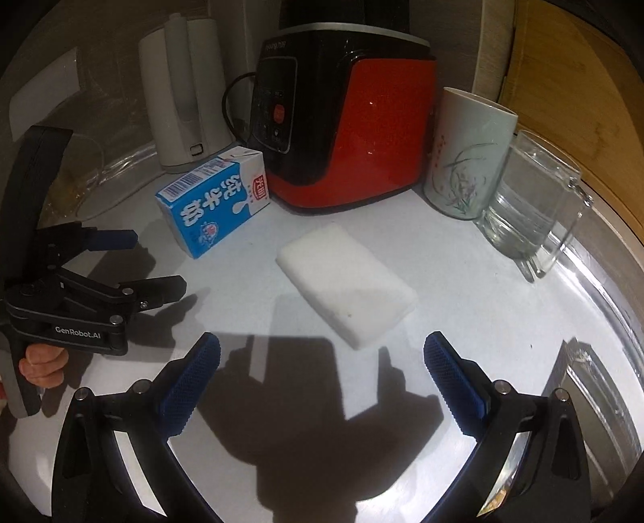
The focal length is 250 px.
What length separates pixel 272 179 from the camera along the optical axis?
242mm

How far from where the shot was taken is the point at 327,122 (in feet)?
0.595

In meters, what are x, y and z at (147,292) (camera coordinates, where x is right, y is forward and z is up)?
(-0.102, 0.120, -0.016)

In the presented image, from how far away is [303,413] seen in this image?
0.431 ft

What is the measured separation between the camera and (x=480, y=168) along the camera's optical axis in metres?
0.197

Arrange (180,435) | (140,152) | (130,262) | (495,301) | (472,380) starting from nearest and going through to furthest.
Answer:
(472,380) < (180,435) < (495,301) < (130,262) < (140,152)

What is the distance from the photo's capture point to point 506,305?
176 millimetres

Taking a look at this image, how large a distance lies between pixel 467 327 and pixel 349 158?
176 millimetres

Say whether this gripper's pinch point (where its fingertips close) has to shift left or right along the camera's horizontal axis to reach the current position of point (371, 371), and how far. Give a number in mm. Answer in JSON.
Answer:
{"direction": "right", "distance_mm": 31}

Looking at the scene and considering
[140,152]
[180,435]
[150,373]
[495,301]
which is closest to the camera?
[180,435]

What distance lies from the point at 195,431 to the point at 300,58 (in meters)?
0.288

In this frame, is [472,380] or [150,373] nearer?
[472,380]

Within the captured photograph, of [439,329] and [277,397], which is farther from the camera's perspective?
[439,329]

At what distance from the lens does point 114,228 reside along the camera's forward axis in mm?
253

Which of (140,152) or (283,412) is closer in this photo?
(283,412)

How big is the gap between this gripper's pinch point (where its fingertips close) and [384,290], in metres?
0.056

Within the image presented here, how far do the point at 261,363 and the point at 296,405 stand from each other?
1.43 inches

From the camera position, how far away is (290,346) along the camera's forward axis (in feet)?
0.528

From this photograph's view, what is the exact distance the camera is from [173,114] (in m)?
0.261

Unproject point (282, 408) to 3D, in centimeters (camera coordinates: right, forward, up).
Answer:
(-2.4, 13.2, -8.8)

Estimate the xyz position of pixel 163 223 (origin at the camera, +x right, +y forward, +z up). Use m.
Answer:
(-0.188, 0.251, 0.050)

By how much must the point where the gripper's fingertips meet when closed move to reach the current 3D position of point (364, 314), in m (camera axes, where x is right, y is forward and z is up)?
(0.025, 0.021, 0.006)

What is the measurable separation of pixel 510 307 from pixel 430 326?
9.0 cm

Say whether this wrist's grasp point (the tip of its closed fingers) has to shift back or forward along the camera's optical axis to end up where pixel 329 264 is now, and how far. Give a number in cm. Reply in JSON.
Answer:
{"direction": "forward", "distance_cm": 4.9}

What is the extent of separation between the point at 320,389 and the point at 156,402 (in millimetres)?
105

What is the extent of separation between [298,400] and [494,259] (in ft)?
0.738

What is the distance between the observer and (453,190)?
0.752 feet
